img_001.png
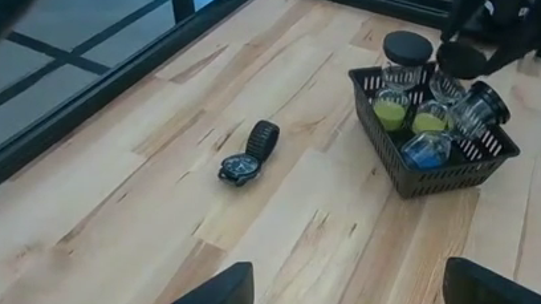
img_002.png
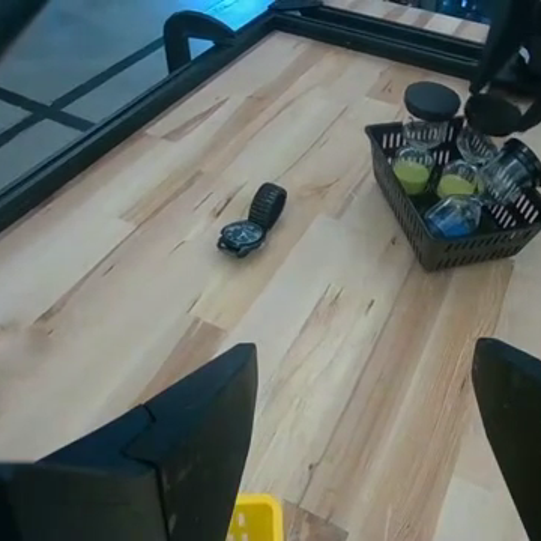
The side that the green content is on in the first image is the right.
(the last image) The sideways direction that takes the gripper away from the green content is left.
